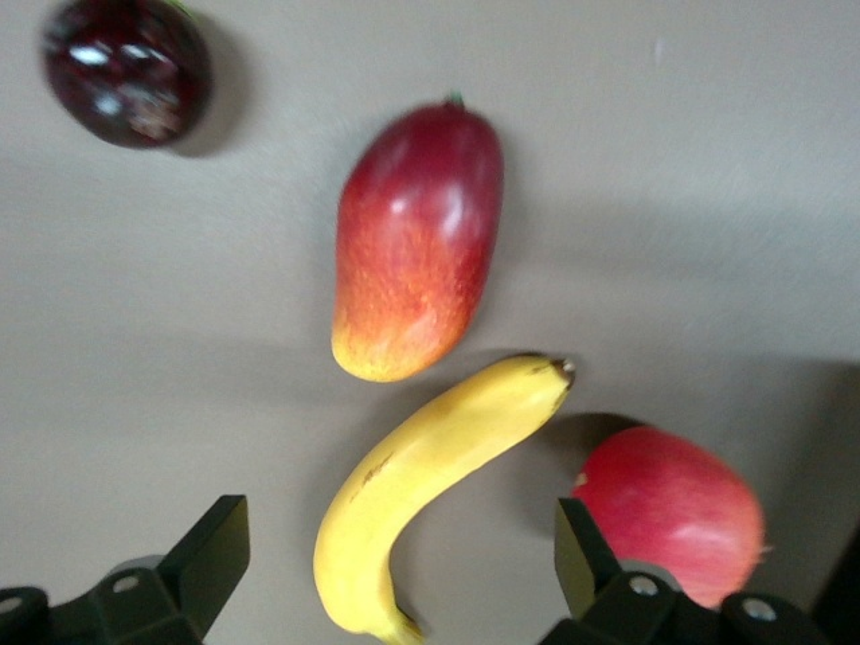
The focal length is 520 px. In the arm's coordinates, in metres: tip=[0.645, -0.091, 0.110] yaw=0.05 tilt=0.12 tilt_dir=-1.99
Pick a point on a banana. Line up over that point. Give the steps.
Banana: at (493, 409)
Going straight down, the gripper lands at: (421, 429)
Offset right in the image ≈ 0.033 m
Offset up in the image ≈ 0.011 m
Image right, in the arm's axes = (cos(yaw), sin(yaw)) = (cos(0.05), sin(0.05)) = (0.999, 0.050)
Image up, in the arm's axes = (-sin(yaw), cos(yaw)) = (-0.050, 0.999)
Move = offset right × image right + offset up × image up = 0.033 × (0.999, 0.050) + 0.011 × (-0.050, 0.999) = (0.032, 0.013) m
Target = tip + move = (0.645, -0.091) + (0.032, 0.013) = (0.677, -0.078) m
Distance to move = √(0.032² + 0.013²) = 0.035 m
Already lined up (within 0.02 m)? 0.035 ≥ 0.02, so no
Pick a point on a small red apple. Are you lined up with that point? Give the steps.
Small red apple: at (667, 504)
Going straight down, the gripper lands at: (421, 429)
Offset right in the image ≈ 0.099 m
Offset up in the image ≈ -0.018 m
Image right, in the arm's axes = (cos(yaw), sin(yaw)) = (cos(0.05), sin(0.05)) = (0.999, 0.050)
Image up, in the arm's axes = (-sin(yaw), cos(yaw)) = (-0.050, 0.999)
Move = offset right × image right + offset up × image up = 0.099 × (0.999, 0.050) + (-0.018) × (-0.050, 0.999) = (0.100, -0.013) m
Target = tip + move = (0.645, -0.091) + (0.100, -0.013) = (0.745, -0.104) m
Distance to move = √(0.100² + (-0.013)²) = 0.101 m
Lined up (within 0.02 m)? 0.101 ≥ 0.02, so no
